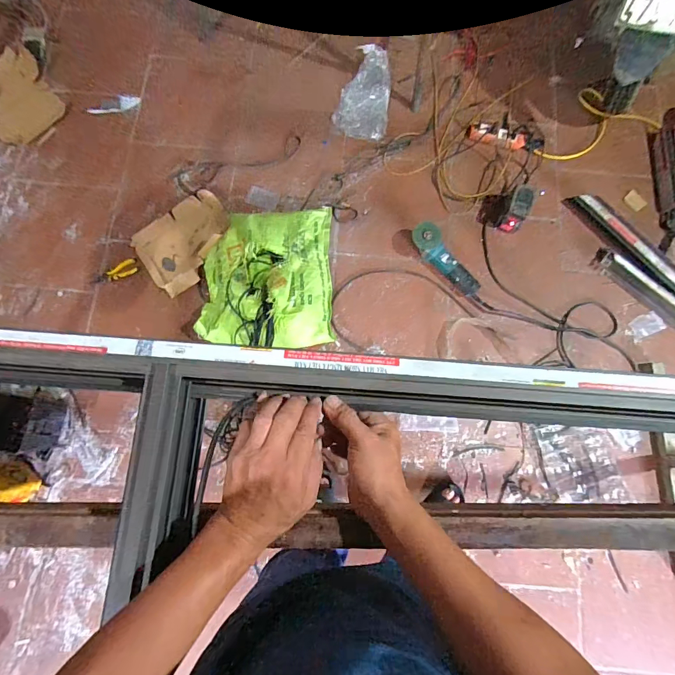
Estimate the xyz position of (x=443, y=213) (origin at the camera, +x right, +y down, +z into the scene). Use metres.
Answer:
(0.370, -0.433, 1.401)

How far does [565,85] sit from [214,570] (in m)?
1.89

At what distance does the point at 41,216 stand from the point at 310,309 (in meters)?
1.04

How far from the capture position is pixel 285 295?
127.6cm

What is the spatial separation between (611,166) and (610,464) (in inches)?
41.31

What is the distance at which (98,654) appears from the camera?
11.85 inches

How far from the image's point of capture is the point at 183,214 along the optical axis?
141.0cm

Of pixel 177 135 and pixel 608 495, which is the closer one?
pixel 608 495

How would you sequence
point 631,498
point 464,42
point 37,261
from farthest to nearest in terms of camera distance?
point 464,42
point 37,261
point 631,498

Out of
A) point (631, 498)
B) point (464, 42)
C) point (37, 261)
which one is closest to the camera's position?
point (631, 498)

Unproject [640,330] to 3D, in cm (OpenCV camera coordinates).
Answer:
(99.9, -2.2, 132.0)

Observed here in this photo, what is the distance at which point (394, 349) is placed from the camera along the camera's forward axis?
1321mm

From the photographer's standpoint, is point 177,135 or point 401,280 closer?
point 401,280

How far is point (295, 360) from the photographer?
1.363 ft

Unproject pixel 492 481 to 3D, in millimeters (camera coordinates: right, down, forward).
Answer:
(480, 448, 1242)

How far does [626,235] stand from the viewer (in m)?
1.32

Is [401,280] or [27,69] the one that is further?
[27,69]

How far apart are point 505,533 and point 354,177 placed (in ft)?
4.28

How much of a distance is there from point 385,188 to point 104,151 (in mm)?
1048

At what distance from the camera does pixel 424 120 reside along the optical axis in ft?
4.90

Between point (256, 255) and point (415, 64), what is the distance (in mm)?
904

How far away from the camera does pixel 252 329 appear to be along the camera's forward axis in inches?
50.81

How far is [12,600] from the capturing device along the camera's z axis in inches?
44.75
